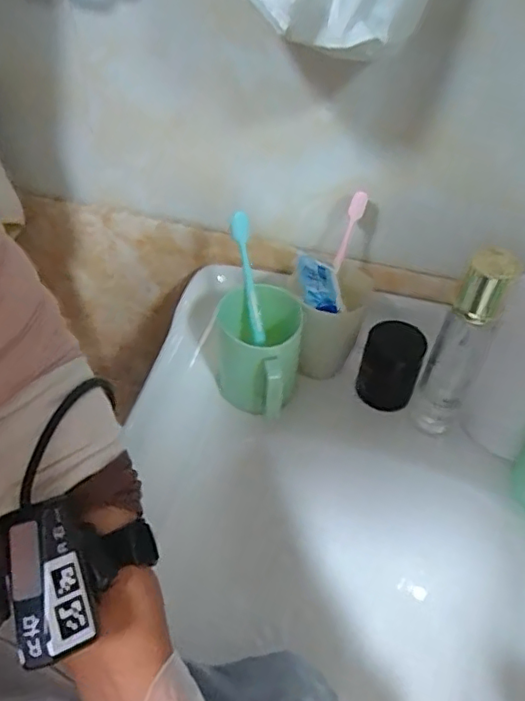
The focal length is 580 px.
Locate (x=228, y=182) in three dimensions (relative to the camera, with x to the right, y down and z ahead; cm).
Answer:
(-3.4, -16.8, 58.2)

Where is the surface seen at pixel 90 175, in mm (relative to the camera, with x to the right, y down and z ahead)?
(-185, -188, 625)

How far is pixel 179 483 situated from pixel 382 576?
0.721 ft

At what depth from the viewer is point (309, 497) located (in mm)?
579

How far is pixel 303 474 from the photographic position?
0.58 meters

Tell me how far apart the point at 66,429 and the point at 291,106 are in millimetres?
343

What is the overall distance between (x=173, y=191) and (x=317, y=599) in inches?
16.98

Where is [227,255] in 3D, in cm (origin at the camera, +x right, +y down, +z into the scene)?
(-3.9, -10.7, 65.5)

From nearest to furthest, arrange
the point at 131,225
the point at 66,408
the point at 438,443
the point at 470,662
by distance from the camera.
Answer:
the point at 66,408, the point at 470,662, the point at 438,443, the point at 131,225

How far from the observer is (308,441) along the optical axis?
1.911ft

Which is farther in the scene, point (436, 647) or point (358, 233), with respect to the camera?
point (358, 233)

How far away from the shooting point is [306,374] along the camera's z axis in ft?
1.97

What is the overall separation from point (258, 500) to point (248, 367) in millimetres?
157

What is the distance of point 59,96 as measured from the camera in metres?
0.57

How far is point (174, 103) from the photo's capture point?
537mm

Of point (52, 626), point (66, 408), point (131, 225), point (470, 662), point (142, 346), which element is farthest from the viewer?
point (142, 346)

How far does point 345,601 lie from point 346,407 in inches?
7.17

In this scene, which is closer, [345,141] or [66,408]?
[66,408]

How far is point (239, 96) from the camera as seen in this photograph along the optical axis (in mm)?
505

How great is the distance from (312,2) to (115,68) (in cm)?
26.0

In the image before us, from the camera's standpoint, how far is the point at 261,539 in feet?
1.91

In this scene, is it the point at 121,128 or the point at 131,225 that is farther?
the point at 131,225

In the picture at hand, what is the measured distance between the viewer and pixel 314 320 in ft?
1.79
